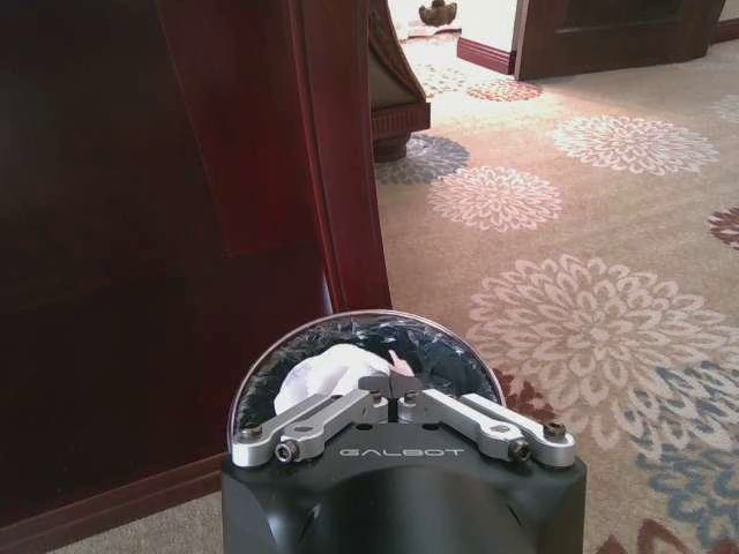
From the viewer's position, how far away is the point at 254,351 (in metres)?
0.68

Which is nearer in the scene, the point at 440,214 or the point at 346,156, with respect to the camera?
the point at 346,156

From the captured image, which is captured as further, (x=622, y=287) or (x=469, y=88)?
(x=469, y=88)

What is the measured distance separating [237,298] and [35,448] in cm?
33.9

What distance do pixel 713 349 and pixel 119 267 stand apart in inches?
38.90

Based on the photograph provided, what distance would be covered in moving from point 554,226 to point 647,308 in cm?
28.3

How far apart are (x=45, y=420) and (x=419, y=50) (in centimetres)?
238.5

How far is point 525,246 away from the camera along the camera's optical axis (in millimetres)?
947

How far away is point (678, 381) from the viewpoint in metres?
0.66

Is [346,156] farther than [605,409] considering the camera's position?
No

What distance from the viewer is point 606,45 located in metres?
1.79

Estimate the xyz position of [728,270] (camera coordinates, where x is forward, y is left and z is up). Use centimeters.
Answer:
(84.5, -68.7, 1.7)

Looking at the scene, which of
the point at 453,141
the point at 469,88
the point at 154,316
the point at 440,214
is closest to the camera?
the point at 154,316

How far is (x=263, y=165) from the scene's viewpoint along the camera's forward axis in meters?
0.78

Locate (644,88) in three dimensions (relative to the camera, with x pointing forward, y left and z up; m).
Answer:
(1.674, -1.049, 0.719)

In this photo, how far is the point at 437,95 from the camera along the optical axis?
5.833ft

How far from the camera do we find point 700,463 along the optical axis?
1.854ft

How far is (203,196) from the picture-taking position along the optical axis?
0.77 meters

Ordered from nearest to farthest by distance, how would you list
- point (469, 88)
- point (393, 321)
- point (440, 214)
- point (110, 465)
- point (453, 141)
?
point (393, 321)
point (110, 465)
point (440, 214)
point (453, 141)
point (469, 88)

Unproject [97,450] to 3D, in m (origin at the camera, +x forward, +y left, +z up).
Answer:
(0.559, 0.335, -0.215)

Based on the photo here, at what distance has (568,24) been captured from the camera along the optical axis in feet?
5.67

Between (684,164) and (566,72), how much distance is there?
845mm

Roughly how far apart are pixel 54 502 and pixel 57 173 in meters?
0.46
